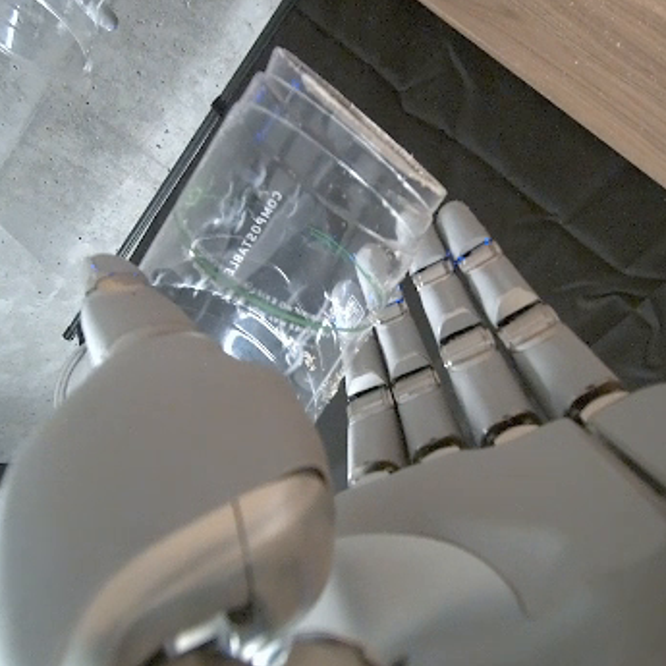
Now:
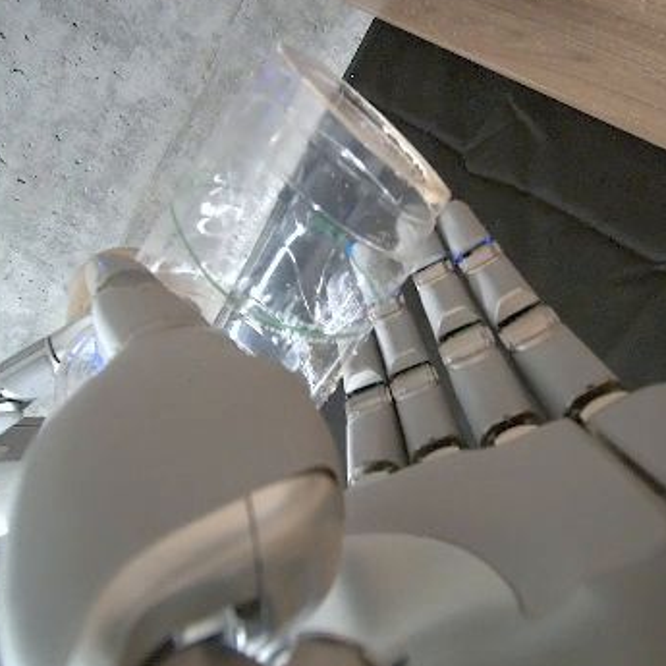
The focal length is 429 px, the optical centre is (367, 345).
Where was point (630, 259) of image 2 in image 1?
[530, 209]
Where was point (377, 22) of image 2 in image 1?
out of view
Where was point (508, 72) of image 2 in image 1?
[449, 18]
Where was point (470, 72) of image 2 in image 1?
[415, 12]
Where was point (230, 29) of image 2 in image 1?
out of view
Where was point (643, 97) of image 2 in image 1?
[556, 61]
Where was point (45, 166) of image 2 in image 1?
out of view
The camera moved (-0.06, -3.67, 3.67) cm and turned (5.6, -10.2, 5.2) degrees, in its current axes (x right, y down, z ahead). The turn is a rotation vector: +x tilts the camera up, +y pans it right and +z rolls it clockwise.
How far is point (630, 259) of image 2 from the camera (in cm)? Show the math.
Match in image 1: (530, 209)
Lens distortion: small, but non-square pixels can throw off triangulation
Estimated depth ≈ 40.5 cm
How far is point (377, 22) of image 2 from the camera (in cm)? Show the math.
Match in image 1: out of view, so can't triangulate
Estimated depth ≈ 81.0 cm
